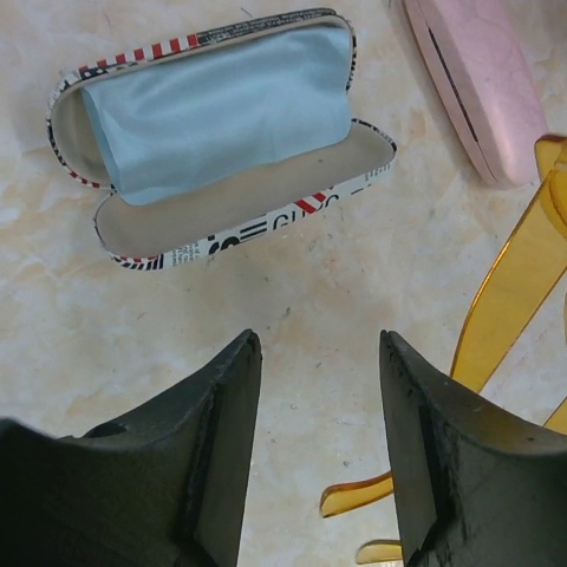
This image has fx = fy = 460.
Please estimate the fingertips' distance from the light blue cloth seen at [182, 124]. 0.133m
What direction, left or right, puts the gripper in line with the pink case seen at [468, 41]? right
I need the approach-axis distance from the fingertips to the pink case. 0.211m
